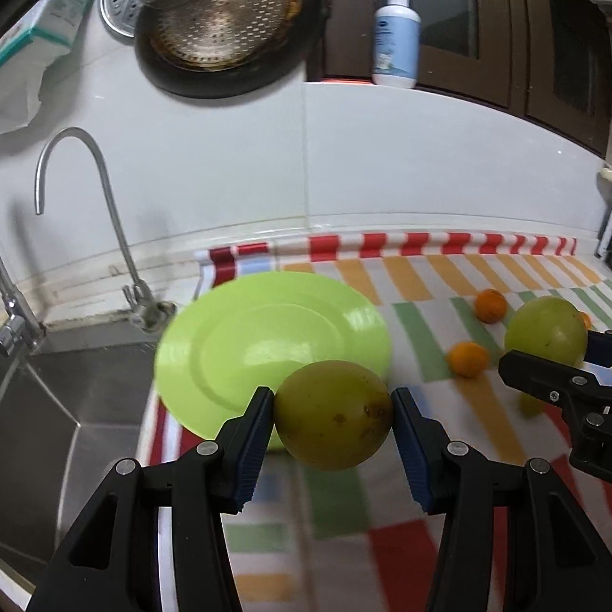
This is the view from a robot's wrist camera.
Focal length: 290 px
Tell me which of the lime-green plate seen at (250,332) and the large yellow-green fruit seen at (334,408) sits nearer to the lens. the large yellow-green fruit
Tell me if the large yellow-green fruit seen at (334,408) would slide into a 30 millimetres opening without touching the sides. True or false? false
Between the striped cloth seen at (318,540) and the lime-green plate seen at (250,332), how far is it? 203 millimetres
